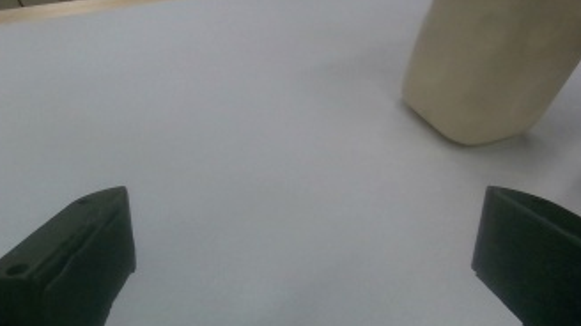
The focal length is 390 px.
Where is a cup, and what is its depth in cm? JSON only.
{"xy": [500, 50], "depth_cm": 21.6}
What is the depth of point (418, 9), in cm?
47.5
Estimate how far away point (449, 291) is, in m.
0.185
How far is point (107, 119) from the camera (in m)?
0.263
